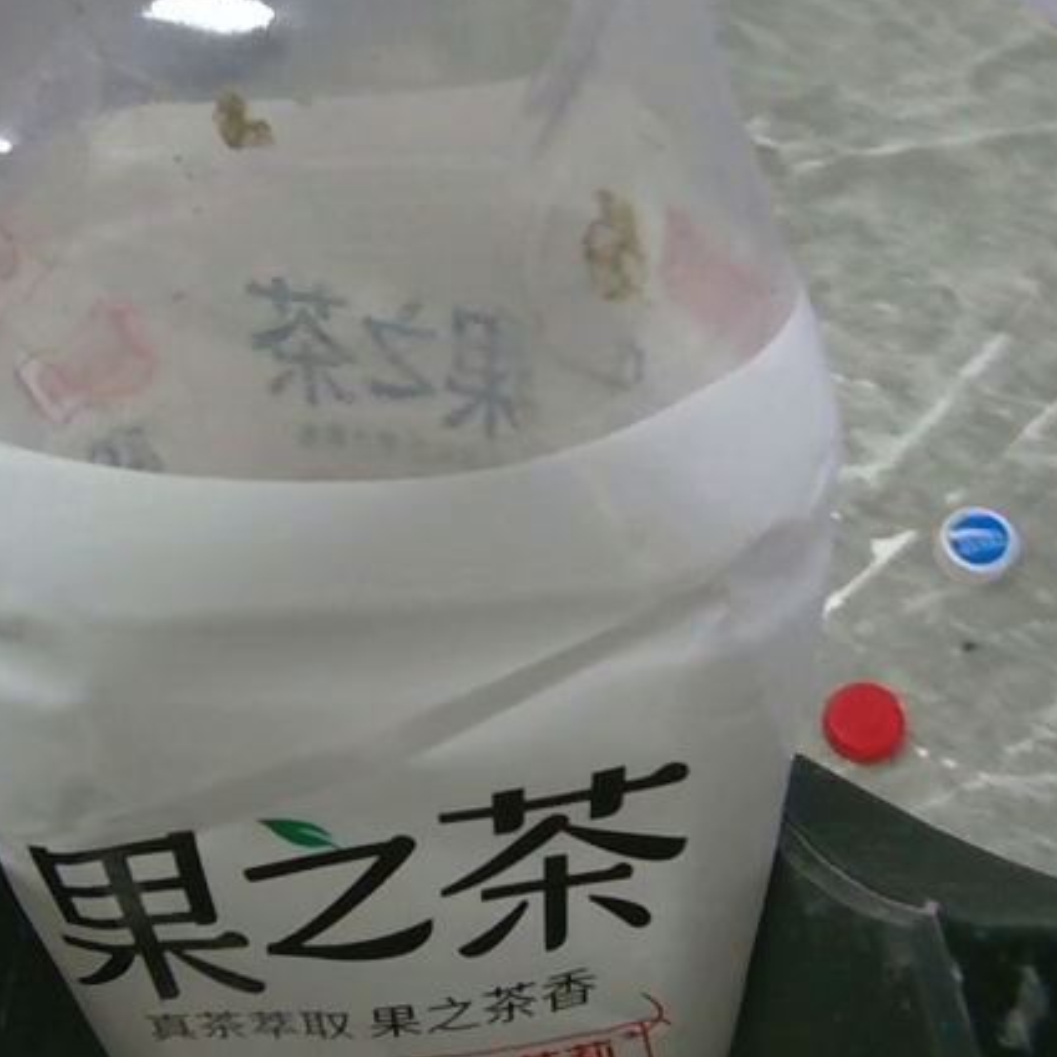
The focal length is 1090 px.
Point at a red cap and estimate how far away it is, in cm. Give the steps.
Location: (868, 724)
Endpoints: (823, 724), (906, 724)
Apparent size = 906 - 823 = 83 px
Real size ≈ 3.3 cm
Distance = focal length · real size / apparent size = 1090 · 3.3 / 83 = 43.3 cm
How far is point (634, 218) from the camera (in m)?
0.070
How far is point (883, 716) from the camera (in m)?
0.445
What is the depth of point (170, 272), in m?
0.066
